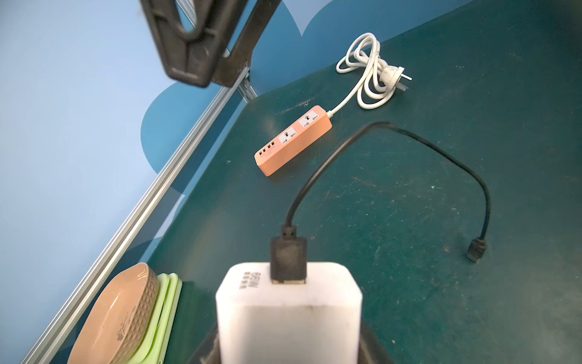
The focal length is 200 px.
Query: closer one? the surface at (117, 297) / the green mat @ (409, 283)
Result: green mat @ (409, 283)
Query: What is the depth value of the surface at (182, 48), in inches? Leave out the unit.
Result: 3.4
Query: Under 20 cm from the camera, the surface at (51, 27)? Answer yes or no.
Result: no
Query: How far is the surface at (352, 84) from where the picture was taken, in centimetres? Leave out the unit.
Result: 40.8
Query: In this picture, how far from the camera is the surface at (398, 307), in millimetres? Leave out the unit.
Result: 184
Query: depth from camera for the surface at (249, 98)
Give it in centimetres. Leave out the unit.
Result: 68.5
